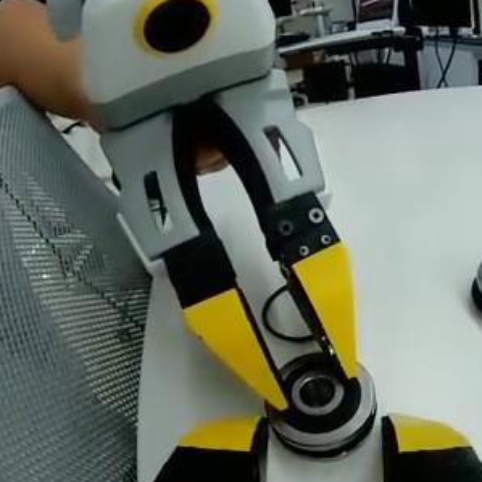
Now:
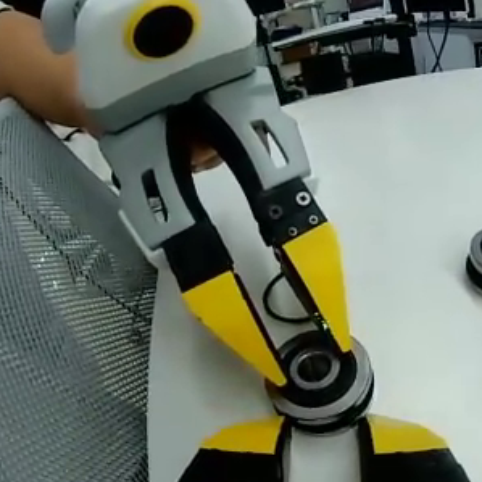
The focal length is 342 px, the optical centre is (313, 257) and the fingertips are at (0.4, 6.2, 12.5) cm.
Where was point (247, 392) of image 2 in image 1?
[244, 411]
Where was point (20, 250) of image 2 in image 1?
[12, 247]
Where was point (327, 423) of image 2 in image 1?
[329, 449]
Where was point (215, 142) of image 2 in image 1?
[224, 147]
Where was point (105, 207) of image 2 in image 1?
[101, 205]
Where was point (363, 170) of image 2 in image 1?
[369, 185]
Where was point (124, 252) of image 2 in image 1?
[119, 252]
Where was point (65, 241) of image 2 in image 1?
[57, 234]
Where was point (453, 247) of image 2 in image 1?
[459, 270]
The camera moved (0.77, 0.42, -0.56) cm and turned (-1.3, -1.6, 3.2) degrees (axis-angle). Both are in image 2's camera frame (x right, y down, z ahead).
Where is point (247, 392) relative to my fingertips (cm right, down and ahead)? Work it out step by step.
In image 1: (244, 411)
Lens distortion: large, but it mostly cancels out here
Corrected for the turn = (244, 411) rotated by (1.3, 1.6, -3.2) degrees = (263, 404)
Disparity in x = 263 − 247 = 16 px
Pixels from centre = 263 − 313 = -50 px
Depth = (focal length × move right − pixels from centre × move ahead) ÷ disparity = (342 × 0.77 − (-50) × (-0.56)) ÷ 16 = (263.34 − 28) ÷ 16 = 235.34 ÷ 16 = 14.7 cm
Right of the camera ≈ -3.0 cm
Down from the camera ≈ 6.2 cm
From the fingertips = (right, down, depth) − fingertips = (-3.0, 6.2, 14.7) − (0.4, 6.2, 12.5) = (-3.4, 0.0, 2.2) cm
Would the fingertips close on that exact spot? no
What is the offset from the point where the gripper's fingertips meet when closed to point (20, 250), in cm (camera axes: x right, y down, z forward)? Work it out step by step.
In image 1: (12, 247)
Lens distortion: too large to triangulate
Depth ≈ 14.6 cm
Right of the camera ≈ -17.3 cm
Down from the camera ≈ -0.4 cm
From the fingertips = (right, down, depth) − fingertips = (-17.3, -0.4, 14.6) − (0.4, 6.2, 12.5) = (-17.7, -6.6, 2.1) cm
Would the fingertips close on that exact spot? no
